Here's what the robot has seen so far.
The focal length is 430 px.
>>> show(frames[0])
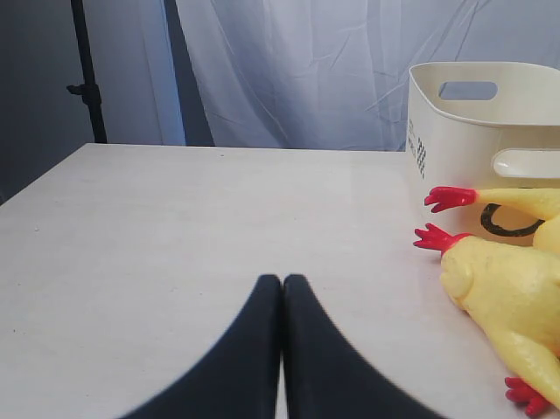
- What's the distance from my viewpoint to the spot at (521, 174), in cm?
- It's 39.3 centimeters away.
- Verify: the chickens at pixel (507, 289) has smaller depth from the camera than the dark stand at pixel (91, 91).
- yes
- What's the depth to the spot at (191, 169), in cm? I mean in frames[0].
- The depth is 64.1 centimeters.
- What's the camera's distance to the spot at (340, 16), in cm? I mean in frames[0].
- Approximately 74.3 centimeters.
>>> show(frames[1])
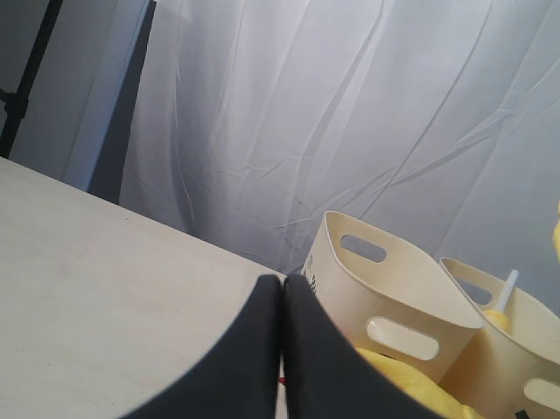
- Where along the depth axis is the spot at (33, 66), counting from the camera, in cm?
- Estimated at 73.9 centimeters.
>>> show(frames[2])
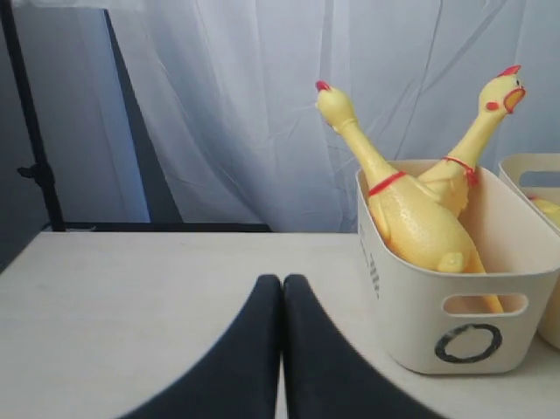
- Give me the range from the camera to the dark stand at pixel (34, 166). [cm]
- Estimated at 76.9 centimeters.
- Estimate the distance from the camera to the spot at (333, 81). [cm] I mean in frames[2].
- Approximately 73.2 centimeters.
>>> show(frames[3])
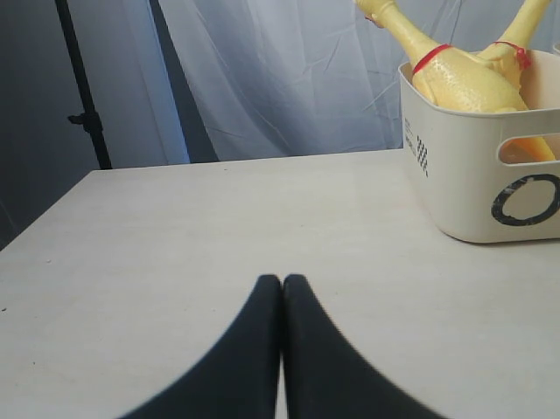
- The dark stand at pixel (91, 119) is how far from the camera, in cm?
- About 80.6 centimeters from the camera.
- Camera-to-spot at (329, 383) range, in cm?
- The depth is 6.8 centimeters.
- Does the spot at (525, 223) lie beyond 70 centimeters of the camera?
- no
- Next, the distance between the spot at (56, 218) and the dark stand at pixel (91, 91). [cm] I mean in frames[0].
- Around 35.1 centimeters.
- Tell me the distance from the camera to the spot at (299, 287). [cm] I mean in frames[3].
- It's roughly 10.7 centimeters from the lens.
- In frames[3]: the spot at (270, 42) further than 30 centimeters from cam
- yes
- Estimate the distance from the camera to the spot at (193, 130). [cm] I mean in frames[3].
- Estimated at 107.2 centimeters.
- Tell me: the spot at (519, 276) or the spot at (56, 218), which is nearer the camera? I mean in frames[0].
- Going with the spot at (519, 276).
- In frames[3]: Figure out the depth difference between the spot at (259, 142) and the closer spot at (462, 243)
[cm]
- Estimated 55.6 centimeters.
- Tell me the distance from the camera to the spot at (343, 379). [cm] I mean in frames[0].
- It's 7.0 centimeters away.
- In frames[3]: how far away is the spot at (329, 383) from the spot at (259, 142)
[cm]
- Somewhere around 94.8 centimeters.
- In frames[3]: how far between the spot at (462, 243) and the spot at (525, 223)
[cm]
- Best guess: 6.0 centimeters.
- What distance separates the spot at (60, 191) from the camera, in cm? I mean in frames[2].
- It's roughly 107.6 centimeters from the lens.
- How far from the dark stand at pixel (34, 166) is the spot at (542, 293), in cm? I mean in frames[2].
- About 78.2 centimeters apart.
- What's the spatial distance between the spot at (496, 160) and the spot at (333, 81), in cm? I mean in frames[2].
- About 32.5 centimeters apart.
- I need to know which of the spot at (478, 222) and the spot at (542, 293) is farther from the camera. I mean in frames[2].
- It would be the spot at (478, 222).
